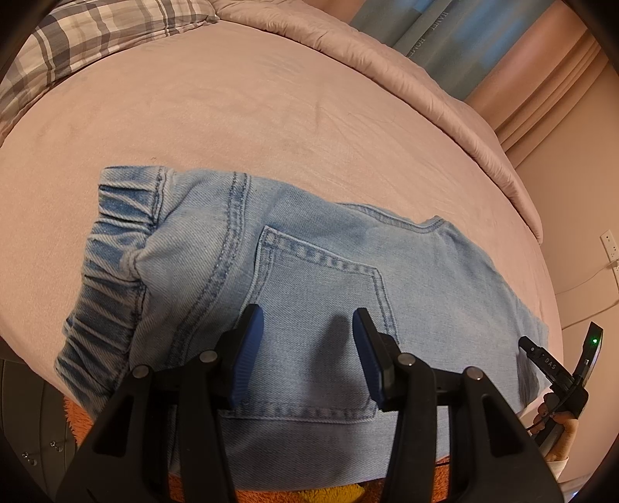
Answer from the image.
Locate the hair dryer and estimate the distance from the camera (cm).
No hair dryer in this image
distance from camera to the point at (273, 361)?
9.9 centimeters
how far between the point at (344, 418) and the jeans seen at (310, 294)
6.8 centimeters
